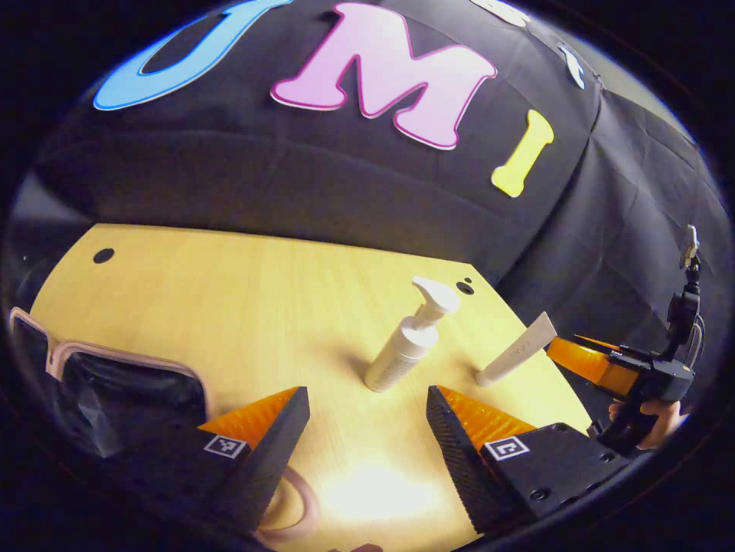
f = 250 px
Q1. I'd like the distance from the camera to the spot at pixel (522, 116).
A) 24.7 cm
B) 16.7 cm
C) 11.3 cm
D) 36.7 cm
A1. D

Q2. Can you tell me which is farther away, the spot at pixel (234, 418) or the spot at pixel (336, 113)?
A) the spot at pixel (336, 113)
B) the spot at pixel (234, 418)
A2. A

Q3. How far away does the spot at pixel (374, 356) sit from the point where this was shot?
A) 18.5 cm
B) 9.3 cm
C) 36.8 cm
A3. C

